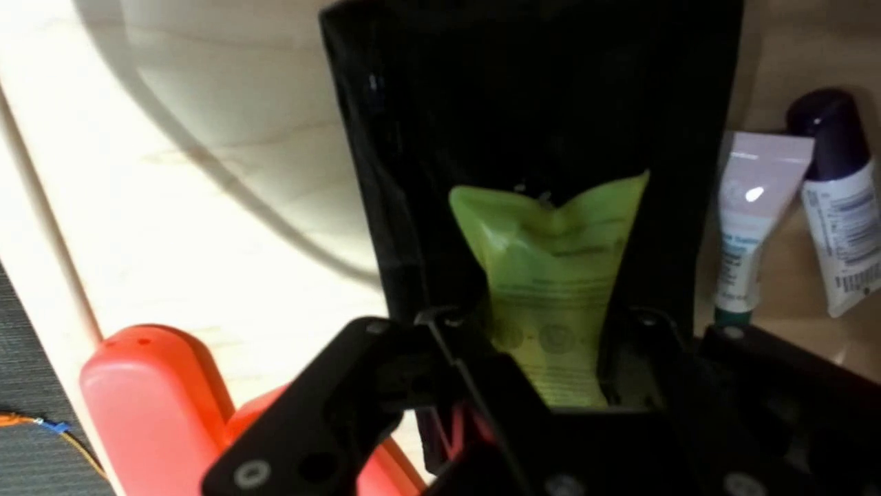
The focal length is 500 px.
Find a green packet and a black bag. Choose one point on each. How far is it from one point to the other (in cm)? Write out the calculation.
Green packet: pixel (548, 250), depth ≈ 13.8 cm
Black bag: pixel (533, 97), depth ≈ 13.8 cm
Difference in the image plane ≈ 4.2 cm
Depth difference = 13.8 − 13.8 = 0.0 cm
Straight-line distance = √(difference in the image plane² + depth difference²) = √(4.2² + 0.0²) = 4.2 cm
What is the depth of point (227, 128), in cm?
14.3
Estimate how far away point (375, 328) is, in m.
0.120
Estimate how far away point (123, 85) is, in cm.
13.6
